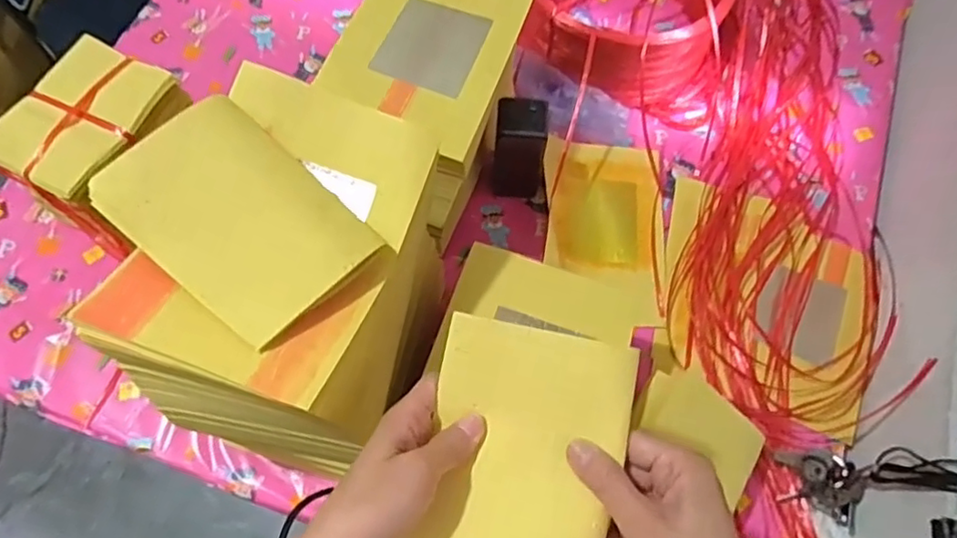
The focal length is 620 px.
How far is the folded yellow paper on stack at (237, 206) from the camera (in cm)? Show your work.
Opposite edges: (143, 138), (320, 300)
Actual size ~ 16.4 cm
Size in the image = sqrt((320 - 143)**2 + (300 - 138)**2) = 240 px
Distance = focal length * actual size / size in the image = 620 * 16.4 / 240 = 42.4 cm
